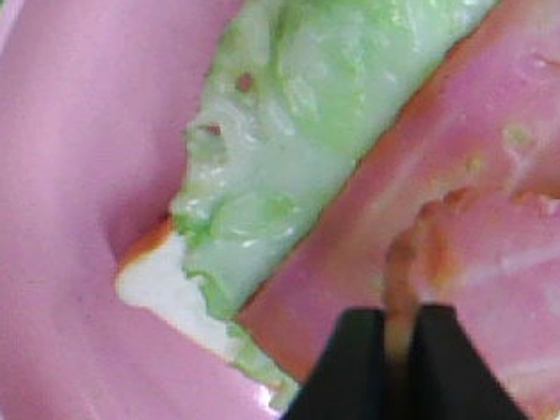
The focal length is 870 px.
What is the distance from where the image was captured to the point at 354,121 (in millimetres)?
177

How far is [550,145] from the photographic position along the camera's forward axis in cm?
17.7

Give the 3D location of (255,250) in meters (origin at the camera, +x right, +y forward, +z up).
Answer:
(-0.005, 0.182, -0.008)

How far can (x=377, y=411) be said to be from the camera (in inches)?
3.79

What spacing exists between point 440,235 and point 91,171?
0.077 m

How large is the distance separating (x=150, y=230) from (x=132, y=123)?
0.078ft

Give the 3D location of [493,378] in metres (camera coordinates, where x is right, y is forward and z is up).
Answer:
(0.023, 0.096, -0.018)

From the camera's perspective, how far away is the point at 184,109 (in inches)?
7.79

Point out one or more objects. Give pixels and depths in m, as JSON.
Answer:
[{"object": "pale green lettuce leaf", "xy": [306, 72], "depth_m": 0.175}]

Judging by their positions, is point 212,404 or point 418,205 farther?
point 212,404

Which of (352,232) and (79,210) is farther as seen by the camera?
(79,210)

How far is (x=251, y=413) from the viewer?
0.685ft

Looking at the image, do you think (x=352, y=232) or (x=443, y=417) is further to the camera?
(x=352, y=232)

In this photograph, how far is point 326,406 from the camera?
9.2 centimetres

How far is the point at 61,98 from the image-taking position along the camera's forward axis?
188 millimetres

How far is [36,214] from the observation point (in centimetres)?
19.0

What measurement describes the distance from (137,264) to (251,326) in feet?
0.089

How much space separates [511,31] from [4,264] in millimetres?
112
